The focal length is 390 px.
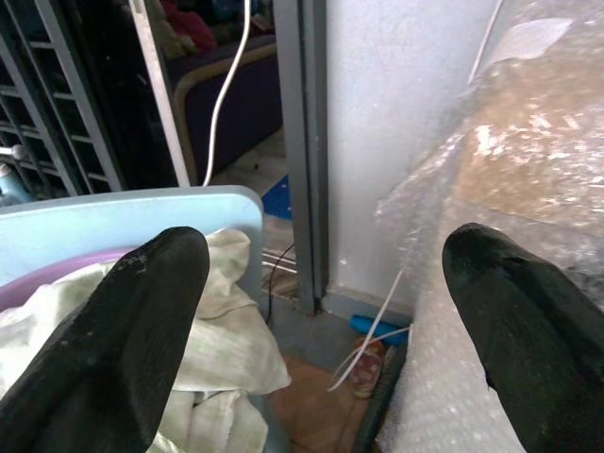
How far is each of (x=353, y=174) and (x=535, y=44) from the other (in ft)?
2.267

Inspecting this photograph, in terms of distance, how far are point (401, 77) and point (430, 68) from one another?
5.5cm

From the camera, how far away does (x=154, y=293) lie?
0.071 meters

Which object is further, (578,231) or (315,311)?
(315,311)

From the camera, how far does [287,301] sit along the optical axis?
1175 millimetres

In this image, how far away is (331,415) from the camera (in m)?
0.910

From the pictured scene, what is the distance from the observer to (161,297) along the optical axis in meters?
0.074

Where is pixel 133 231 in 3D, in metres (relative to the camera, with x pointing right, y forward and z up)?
(-0.215, 0.491, -0.011)

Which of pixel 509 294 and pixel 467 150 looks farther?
pixel 467 150

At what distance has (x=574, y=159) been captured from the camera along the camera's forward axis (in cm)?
16.6

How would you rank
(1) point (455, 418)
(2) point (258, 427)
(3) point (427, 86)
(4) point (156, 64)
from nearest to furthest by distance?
(1) point (455, 418) → (2) point (258, 427) → (3) point (427, 86) → (4) point (156, 64)

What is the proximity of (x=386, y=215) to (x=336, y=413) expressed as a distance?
0.801 meters

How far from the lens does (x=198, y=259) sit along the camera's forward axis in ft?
0.329

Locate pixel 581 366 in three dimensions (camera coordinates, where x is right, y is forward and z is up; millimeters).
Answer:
(41, 57, -21)

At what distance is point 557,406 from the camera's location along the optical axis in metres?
0.062

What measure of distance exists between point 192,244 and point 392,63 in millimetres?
722

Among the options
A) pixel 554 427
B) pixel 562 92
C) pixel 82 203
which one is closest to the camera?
pixel 554 427

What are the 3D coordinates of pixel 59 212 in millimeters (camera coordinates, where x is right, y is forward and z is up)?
(-301, 479, 12)

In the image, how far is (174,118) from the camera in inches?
45.06

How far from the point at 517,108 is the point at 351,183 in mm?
720

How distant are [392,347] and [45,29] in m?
1.215

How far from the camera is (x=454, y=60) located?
672 millimetres

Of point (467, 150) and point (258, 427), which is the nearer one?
point (467, 150)
